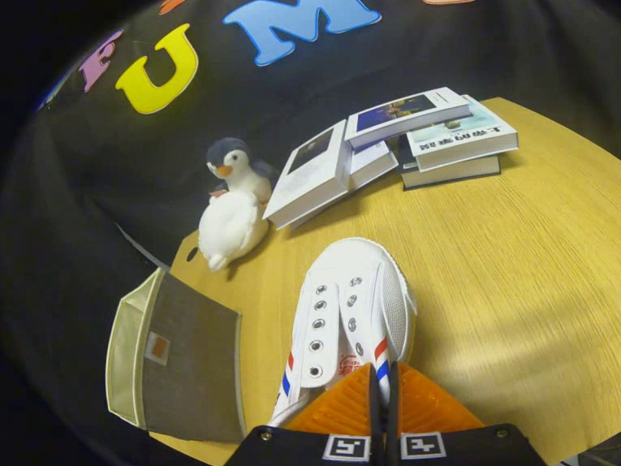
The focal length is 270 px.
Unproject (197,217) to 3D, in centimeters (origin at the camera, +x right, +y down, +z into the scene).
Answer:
(-44.3, -7.5, 97.2)

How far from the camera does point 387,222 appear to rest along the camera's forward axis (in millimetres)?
384

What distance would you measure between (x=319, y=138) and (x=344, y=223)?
29.3 cm

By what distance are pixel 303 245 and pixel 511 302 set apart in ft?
1.119

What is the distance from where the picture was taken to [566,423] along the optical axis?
8.4 centimetres

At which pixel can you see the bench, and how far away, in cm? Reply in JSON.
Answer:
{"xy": [547, 282], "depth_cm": 18.7}

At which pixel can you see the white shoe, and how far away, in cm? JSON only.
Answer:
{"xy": [352, 311], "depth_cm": 15.2}

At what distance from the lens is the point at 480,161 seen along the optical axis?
0.322 metres

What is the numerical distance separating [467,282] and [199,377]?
37.0 centimetres

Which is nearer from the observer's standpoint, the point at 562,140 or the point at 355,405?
the point at 355,405

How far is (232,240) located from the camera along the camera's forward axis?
0.513 m

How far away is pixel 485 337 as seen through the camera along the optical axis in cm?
19.8

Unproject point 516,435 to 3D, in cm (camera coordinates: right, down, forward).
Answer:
(5.8, 7.3, 3.9)

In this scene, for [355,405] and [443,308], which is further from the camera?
[443,308]

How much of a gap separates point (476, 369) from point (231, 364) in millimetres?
342

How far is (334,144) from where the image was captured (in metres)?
0.494

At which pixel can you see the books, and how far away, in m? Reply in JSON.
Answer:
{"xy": [417, 140], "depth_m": 0.386}

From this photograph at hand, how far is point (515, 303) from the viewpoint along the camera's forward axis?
0.200m

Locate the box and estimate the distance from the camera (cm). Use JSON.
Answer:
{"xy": [182, 364], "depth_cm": 28.1}

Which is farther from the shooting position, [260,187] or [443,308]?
[260,187]

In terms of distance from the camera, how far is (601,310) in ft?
0.418
